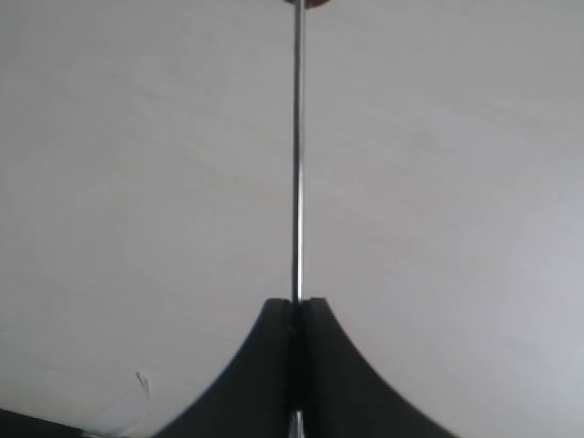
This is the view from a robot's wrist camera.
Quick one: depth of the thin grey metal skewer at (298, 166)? Maybe 28.8cm.
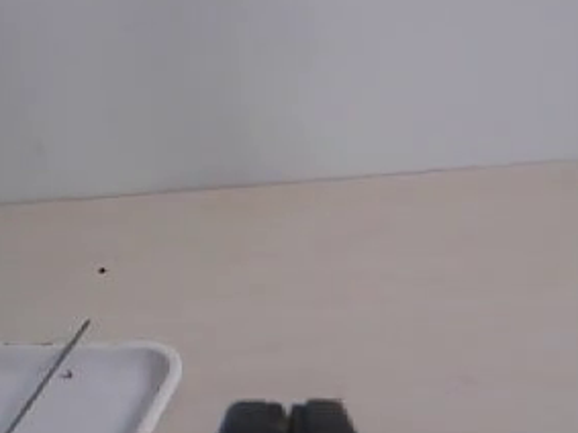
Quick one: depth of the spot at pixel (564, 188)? Maybe 65.4cm.
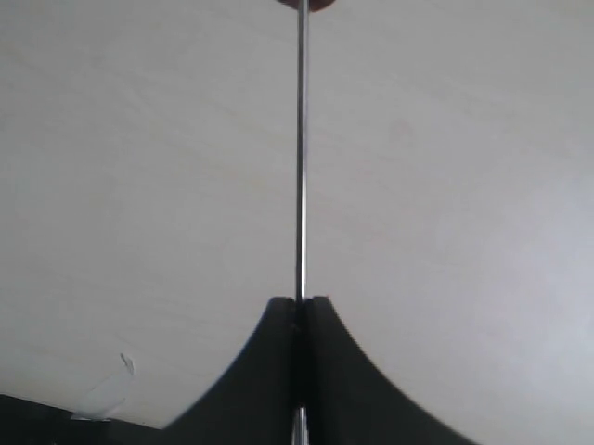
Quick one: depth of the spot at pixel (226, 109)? Maybe 28.4cm.
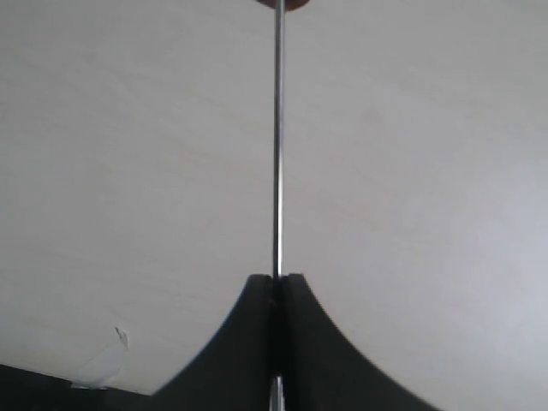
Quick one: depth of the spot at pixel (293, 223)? Maybe 30.3cm.
